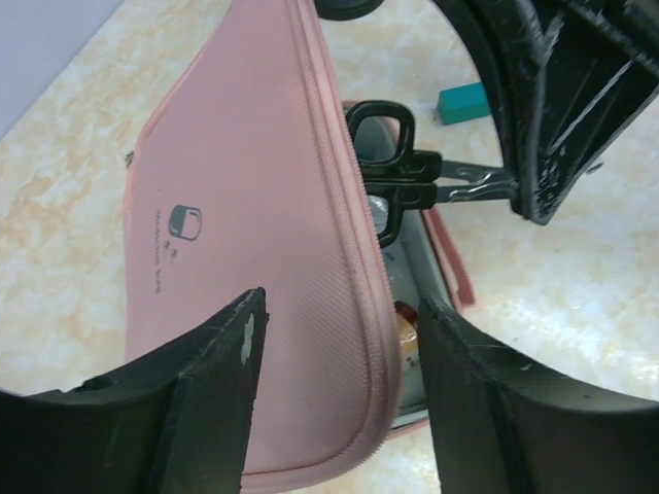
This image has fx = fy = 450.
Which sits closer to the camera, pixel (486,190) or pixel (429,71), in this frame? pixel (486,190)
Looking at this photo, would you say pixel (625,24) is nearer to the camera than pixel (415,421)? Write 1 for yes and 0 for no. 1
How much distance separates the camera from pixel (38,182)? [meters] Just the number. 0.469
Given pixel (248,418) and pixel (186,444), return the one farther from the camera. pixel (248,418)
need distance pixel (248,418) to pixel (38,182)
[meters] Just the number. 0.461
